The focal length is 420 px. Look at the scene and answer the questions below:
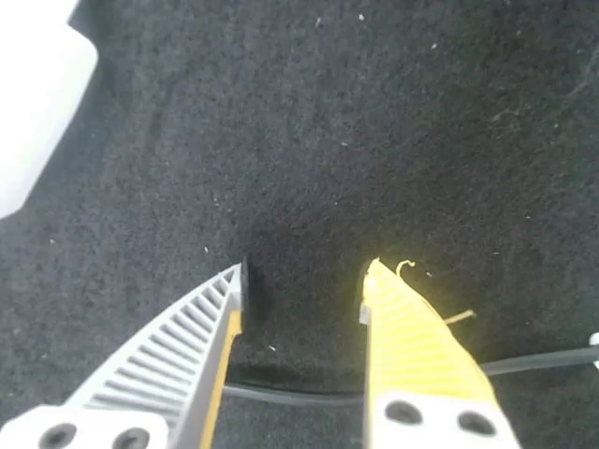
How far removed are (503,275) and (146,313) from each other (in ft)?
0.330

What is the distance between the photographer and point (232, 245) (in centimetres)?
11.5

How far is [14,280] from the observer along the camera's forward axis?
4.57 inches

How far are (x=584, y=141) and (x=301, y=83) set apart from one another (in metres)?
0.077

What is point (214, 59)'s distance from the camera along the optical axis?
0.104 metres

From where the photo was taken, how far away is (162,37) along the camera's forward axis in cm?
10.3

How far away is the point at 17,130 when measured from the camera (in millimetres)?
95

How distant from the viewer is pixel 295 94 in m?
0.106

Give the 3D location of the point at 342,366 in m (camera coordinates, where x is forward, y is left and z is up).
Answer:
(0.123, -0.015, -0.043)

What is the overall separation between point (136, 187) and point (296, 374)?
0.226 feet

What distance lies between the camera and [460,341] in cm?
12.4

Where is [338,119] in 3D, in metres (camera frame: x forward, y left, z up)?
(0.108, -0.013, 0.025)

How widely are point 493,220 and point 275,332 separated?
0.068m

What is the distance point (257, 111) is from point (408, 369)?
0.068 meters

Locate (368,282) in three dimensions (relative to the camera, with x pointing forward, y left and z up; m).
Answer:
(0.111, -0.021, -0.017)

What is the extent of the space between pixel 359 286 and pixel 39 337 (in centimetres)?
9.2

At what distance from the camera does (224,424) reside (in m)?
0.130

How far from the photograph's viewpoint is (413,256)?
4.64 inches
